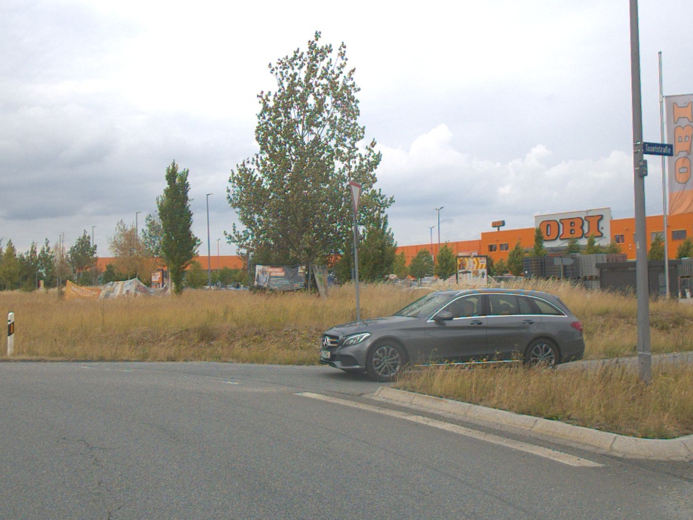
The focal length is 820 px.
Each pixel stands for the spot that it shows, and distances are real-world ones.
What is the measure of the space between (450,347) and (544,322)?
1828 millimetres

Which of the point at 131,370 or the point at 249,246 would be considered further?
the point at 249,246

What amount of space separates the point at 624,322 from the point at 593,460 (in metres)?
17.4

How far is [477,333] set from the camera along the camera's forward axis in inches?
537

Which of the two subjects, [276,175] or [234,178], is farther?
[234,178]

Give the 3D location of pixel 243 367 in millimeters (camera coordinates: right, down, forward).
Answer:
(-1915, 1903, 15087)

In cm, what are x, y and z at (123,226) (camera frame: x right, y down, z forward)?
(-1844, -262, 6690)

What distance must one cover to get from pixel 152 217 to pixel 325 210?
17.5 metres

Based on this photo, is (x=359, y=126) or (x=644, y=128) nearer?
(x=644, y=128)

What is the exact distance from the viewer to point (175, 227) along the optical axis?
39990mm

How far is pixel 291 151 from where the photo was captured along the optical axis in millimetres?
34419

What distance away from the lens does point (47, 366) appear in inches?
616

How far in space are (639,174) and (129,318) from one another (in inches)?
588

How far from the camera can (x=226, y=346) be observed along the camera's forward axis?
19.9 meters

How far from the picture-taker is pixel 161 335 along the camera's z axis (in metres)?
20.9

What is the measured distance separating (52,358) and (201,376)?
5371 millimetres

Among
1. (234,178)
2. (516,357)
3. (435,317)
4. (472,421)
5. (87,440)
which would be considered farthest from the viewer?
(234,178)

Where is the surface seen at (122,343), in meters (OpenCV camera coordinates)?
(-5.76, 2.05, 20.78)

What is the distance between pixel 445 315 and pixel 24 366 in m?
8.47

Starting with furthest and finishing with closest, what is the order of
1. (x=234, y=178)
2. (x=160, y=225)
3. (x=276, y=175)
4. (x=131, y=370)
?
1. (x=160, y=225)
2. (x=234, y=178)
3. (x=276, y=175)
4. (x=131, y=370)

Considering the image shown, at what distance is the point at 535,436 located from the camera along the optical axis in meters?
8.12

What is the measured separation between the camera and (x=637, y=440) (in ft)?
24.2

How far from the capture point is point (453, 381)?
34.4 ft
